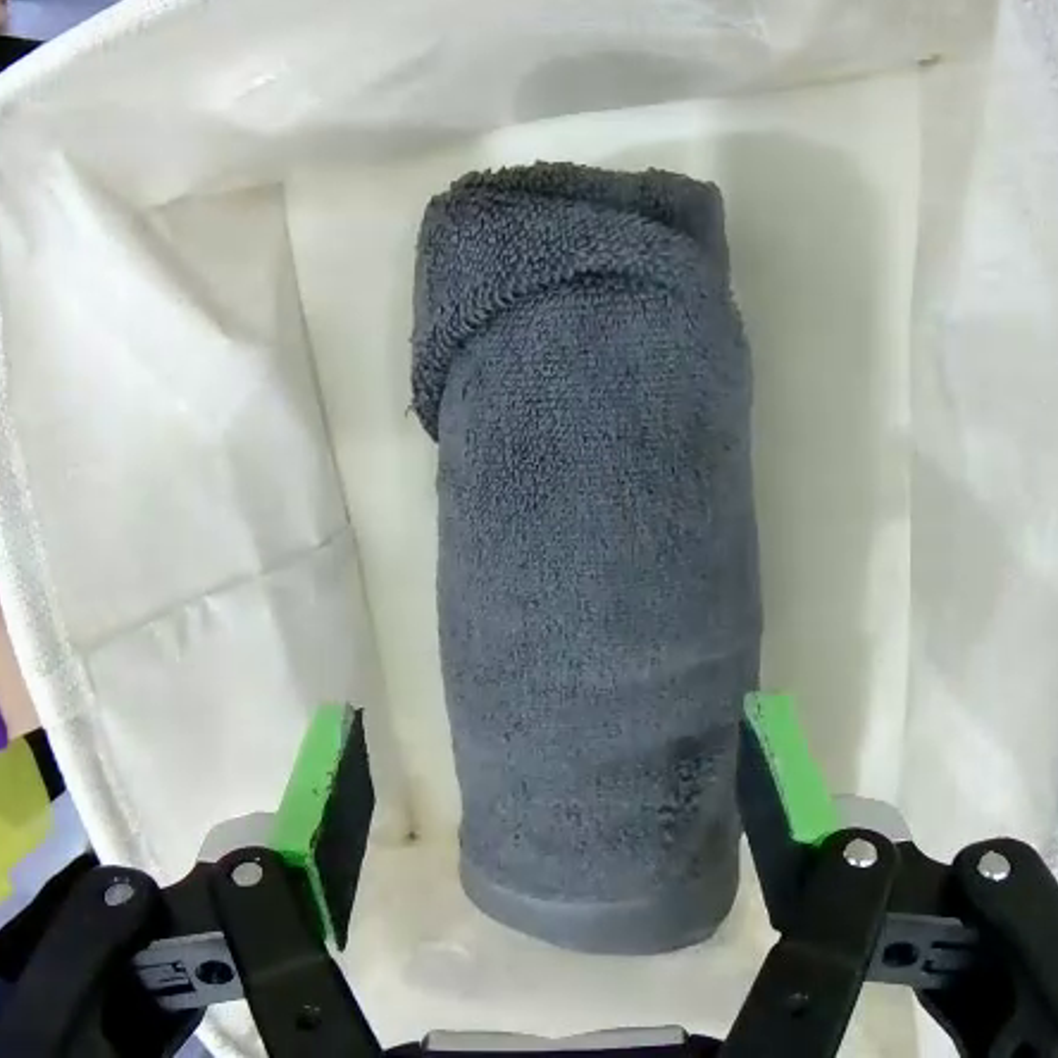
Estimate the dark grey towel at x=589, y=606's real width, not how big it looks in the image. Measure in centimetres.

About 7 centimetres

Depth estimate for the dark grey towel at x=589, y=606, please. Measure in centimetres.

About 18 centimetres

